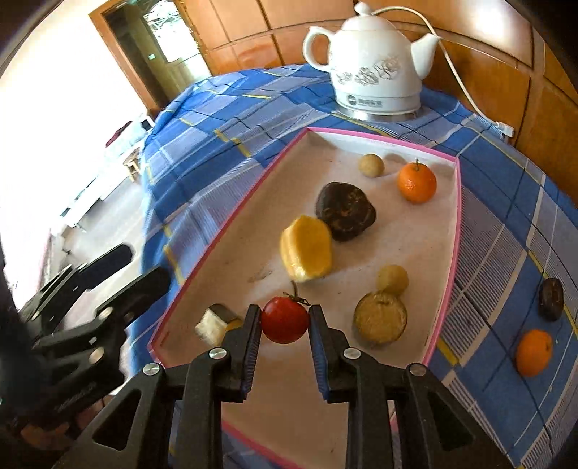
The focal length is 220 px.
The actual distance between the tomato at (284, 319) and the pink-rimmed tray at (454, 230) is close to 0.15 m.
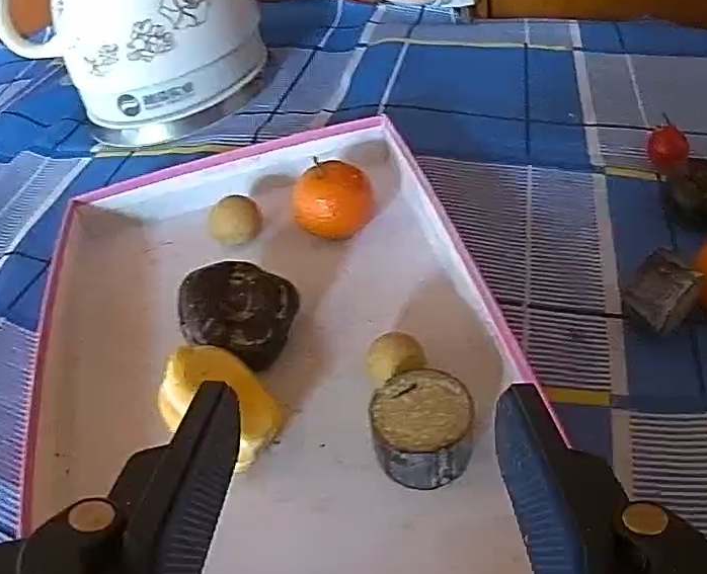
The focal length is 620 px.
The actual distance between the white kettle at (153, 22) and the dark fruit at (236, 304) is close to 0.22 m.
